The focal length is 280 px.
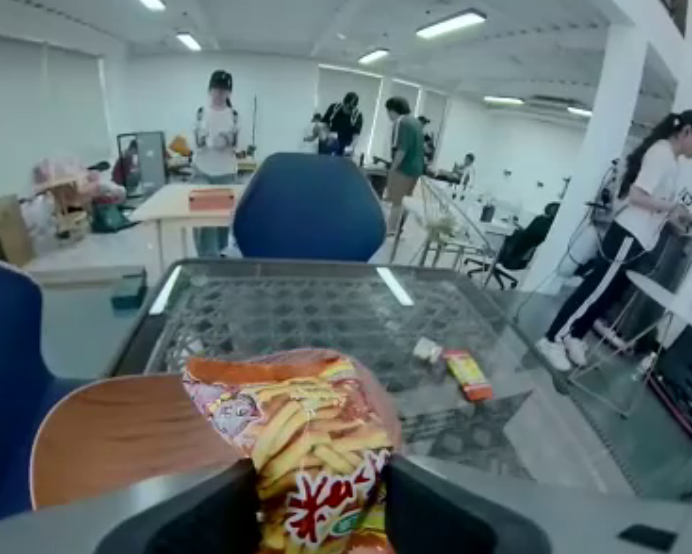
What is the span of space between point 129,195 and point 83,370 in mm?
4008

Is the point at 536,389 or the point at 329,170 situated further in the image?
the point at 329,170

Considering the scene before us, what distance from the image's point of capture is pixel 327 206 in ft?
2.733

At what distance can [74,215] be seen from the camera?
2.511 m

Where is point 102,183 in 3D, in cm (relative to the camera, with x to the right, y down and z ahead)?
(-339.2, -147.2, 321.8)

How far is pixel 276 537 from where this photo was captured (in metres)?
0.070

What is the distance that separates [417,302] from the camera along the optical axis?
20.70 inches

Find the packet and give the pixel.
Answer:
(298,441)

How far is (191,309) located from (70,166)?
3.807 metres

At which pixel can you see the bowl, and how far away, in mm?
(110, 438), 143 mm

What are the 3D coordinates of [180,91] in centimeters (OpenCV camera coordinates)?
(-310.5, -377.5, 467.1)

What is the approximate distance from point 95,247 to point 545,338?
4.041 meters

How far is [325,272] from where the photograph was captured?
1.845ft

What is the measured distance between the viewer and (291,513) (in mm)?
72

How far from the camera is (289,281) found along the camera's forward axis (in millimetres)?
520

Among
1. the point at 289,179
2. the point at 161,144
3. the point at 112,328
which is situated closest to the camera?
the point at 289,179

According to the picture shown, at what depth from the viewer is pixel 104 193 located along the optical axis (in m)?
3.005

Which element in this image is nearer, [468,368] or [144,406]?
[144,406]

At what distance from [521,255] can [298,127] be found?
4990 millimetres
